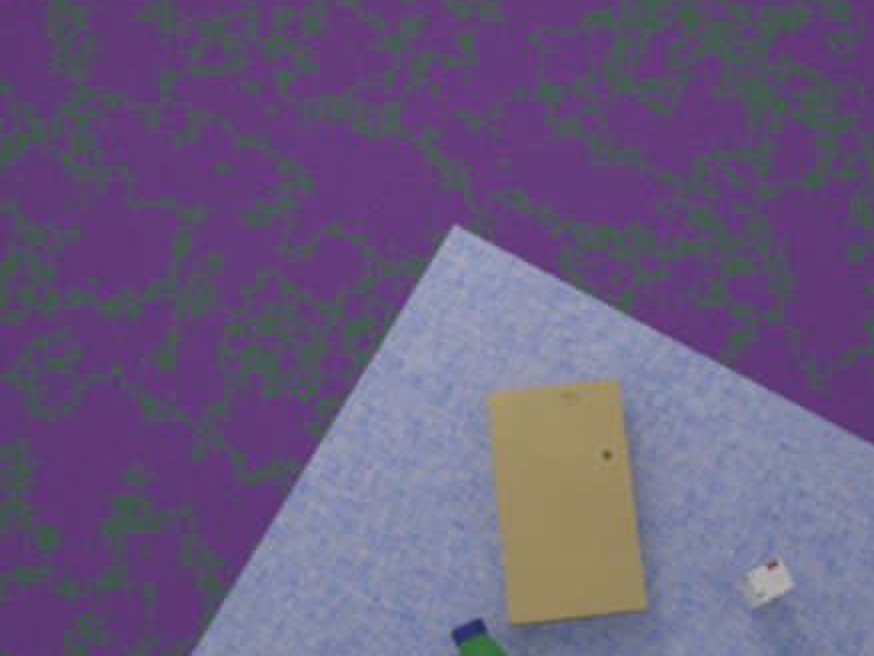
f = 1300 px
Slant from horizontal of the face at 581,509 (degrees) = 0
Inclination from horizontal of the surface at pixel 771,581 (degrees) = 0
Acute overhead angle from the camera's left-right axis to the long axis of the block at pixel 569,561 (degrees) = 85
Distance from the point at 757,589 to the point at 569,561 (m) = 0.162
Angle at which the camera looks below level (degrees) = 72
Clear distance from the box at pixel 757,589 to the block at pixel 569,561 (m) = 0.082
